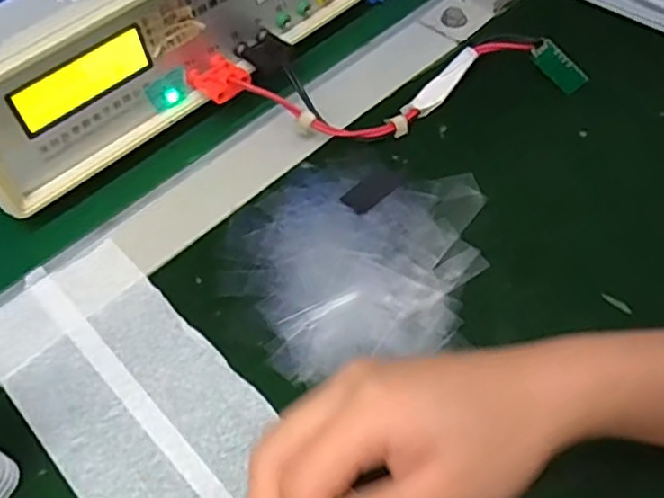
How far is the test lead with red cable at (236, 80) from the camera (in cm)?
40.6
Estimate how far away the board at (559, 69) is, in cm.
41.2
